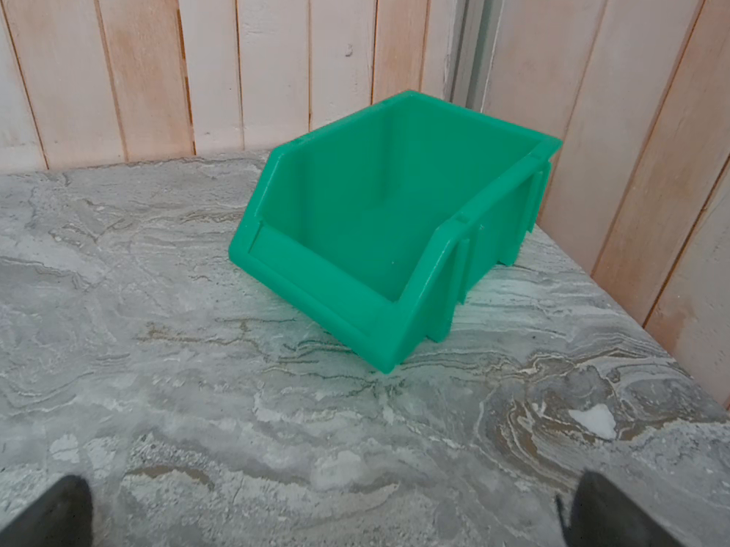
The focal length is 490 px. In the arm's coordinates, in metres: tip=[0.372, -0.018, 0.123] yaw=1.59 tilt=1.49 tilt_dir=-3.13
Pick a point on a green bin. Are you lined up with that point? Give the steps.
Green bin: pixel (398, 199)
Going straight down, the gripper lands: below the image
Error right in the image ≈ 0.059 m
Error up in the image ≈ 0.290 m
Image right, in the arm's axes = (cos(yaw), sin(yaw)) = (cos(1.59), sin(1.59)) = (-0.019, 1.000)
Image up, in the arm's axes = (-sin(yaw), cos(yaw)) = (-1.000, -0.019)
Move = error right × image right + error up × image up = 0.059 × (-0.019, 1.000) + 0.290 × (-1.000, -0.019) = (-0.291, 0.053) m
New position = tip + move = (0.372, -0.018) + (-0.291, 0.053) = (0.081, 0.035) m
Length of the move = √((-0.291)² + 0.053²) = 0.296 m
Lined up (within 0.02 m)? 0.296 ≥ 0.02, so no
